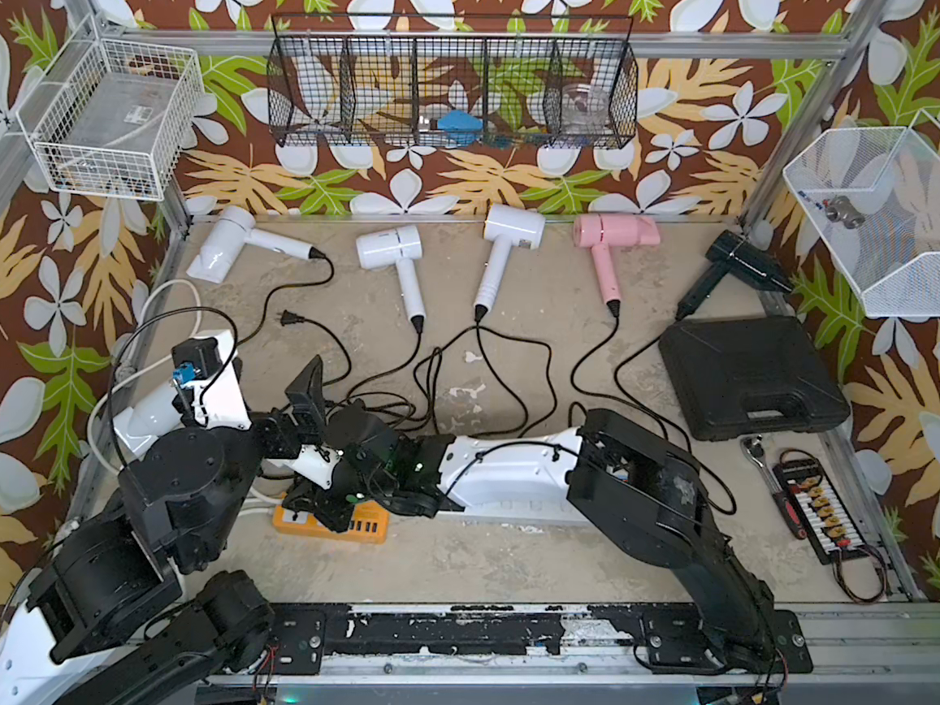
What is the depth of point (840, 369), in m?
1.00
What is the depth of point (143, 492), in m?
0.42
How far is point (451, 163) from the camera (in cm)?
116.6
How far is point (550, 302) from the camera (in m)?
1.10
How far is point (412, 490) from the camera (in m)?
0.66
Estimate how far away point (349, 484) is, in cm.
73.7
